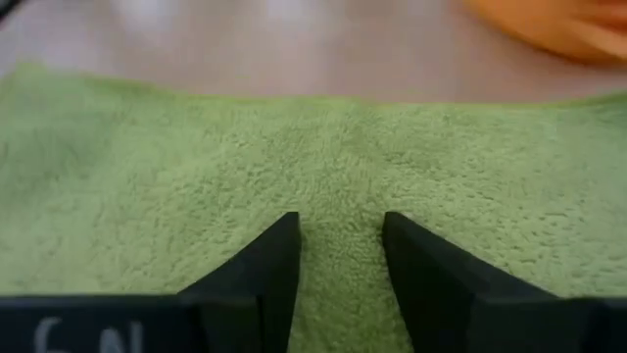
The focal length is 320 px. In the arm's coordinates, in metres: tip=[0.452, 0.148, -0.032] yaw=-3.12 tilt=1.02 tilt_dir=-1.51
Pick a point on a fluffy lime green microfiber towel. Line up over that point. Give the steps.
Fluffy lime green microfiber towel: at (151, 175)
Going straight down, the gripper lands at: (341, 237)
Offset right in the image ≈ -0.076 m
Offset up in the image ≈ 0.029 m
Image right, in the arm's axes = (cos(yaw), sin(yaw)) = (cos(-3.12), sin(-3.12)) = (-1.000, -0.022)
Image up, in the arm's axes = (-sin(yaw), cos(yaw)) = (0.022, -1.000)
Move = offset right * image right + offset up * image up = -0.076 * (-1.000, -0.022) + 0.029 * (0.022, -1.000) = (0.077, -0.027) m
Goal = tip + move = (0.452, 0.148) + (0.077, -0.027) = (0.529, 0.121) m
Distance to move = sqrt(0.077^2 + (-0.027)^2) = 0.082 m
Lined up already (within 0.02 m)? 0.082 >= 0.02, so no
